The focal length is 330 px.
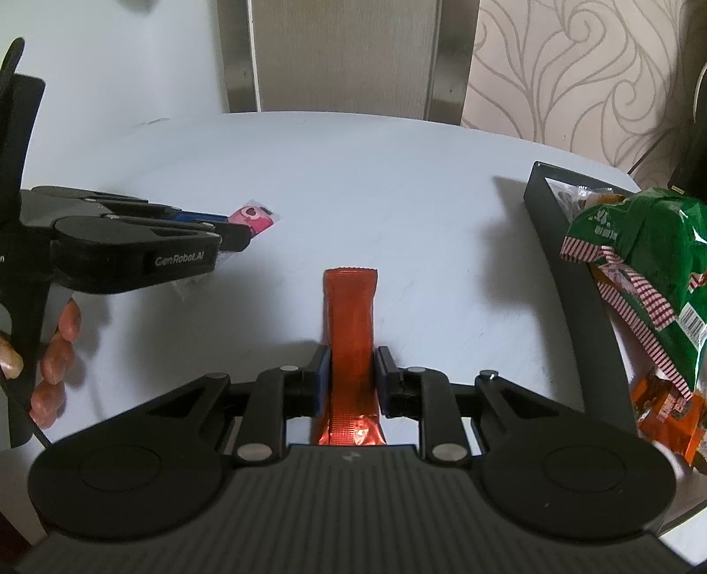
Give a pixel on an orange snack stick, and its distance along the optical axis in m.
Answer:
[351, 318], 0.161 m

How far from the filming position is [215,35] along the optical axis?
42.1 centimetres

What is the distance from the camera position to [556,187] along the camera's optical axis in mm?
255

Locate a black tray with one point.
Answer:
(570,283)

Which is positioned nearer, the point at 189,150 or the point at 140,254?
the point at 140,254

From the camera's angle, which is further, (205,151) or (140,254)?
(205,151)

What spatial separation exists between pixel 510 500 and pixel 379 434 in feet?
0.284

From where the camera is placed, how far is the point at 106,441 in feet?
0.155

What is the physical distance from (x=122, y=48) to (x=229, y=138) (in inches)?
13.72

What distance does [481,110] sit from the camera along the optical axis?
47.8 cm

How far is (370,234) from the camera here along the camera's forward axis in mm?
231

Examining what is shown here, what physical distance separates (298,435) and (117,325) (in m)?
0.134

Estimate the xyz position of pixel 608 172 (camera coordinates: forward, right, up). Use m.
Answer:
(0.356, 0.375, 0.154)

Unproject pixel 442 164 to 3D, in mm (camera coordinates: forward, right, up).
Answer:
(309, 90, 113)

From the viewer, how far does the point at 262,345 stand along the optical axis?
167 millimetres

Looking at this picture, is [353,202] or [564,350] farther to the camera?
[353,202]

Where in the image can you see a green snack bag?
[641, 247]

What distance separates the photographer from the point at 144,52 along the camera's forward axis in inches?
16.25

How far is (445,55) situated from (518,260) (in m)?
0.337

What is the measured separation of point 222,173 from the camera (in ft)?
0.942
